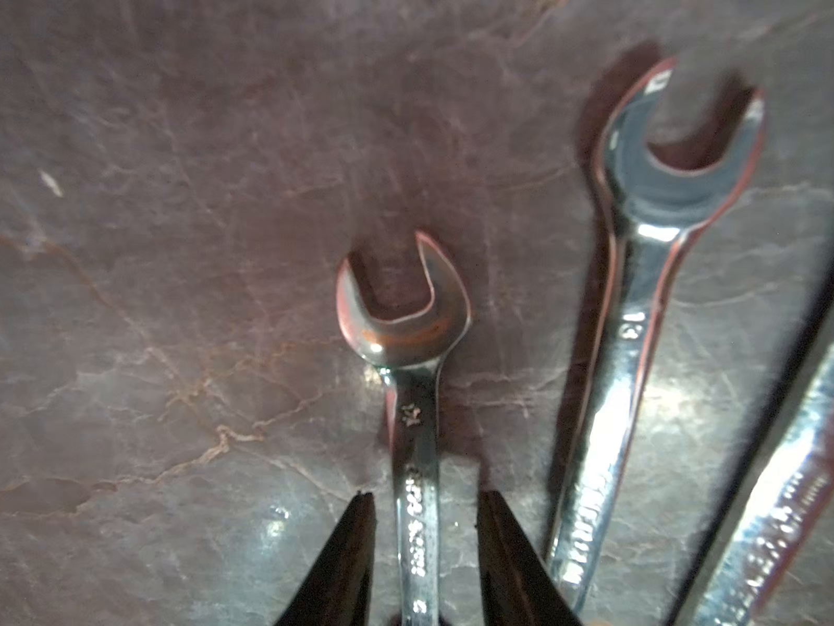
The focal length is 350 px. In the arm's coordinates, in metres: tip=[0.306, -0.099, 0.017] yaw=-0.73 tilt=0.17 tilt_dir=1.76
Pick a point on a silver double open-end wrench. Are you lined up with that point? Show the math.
Silver double open-end wrench: pixel (761, 546)
Spot straight below the gripper: (428, 502)
Error right in the picture: about 0.083 m
Error up in the picture: about -0.002 m
Picture right, in the arm's axes = (cos(yaw), sin(yaw)) = (cos(-0.73), sin(-0.73)) = (0.745, -0.667)
Picture up, in the arm's axes = (-sin(yaw), cos(yaw)) = (0.667, 0.745)
Move = error right * picture right + error up * picture up = 0.083 * (0.745, -0.667) + (-0.002) * (0.667, 0.745) = (0.061, -0.057) m
New position = tip + move = (0.306, -0.099) + (0.061, -0.057) = (0.367, -0.156) m
Distance to move = sqrt(0.061^2 + (-0.057)^2) = 0.083 m
Lined up (within 0.02 m)? 0.083 >= 0.02, so no
